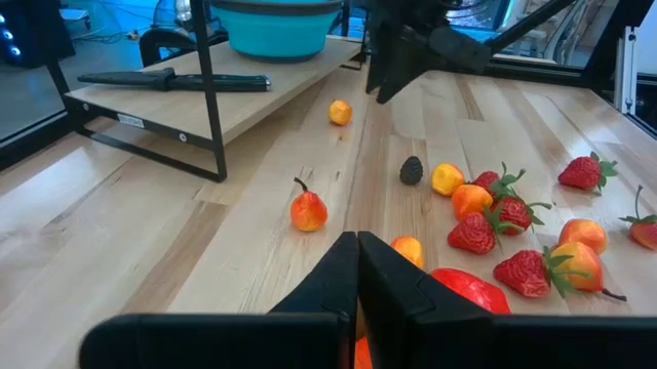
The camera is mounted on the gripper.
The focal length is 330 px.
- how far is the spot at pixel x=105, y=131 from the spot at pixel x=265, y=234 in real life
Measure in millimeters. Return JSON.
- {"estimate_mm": 256}
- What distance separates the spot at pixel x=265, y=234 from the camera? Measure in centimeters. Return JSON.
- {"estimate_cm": 26.9}
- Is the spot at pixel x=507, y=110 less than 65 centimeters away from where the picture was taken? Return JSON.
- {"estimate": true}
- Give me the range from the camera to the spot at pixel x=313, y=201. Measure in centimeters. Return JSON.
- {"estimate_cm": 26.7}
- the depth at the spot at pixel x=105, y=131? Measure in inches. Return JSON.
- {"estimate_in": 14.9}
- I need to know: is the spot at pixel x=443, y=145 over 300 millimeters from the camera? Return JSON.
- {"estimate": true}
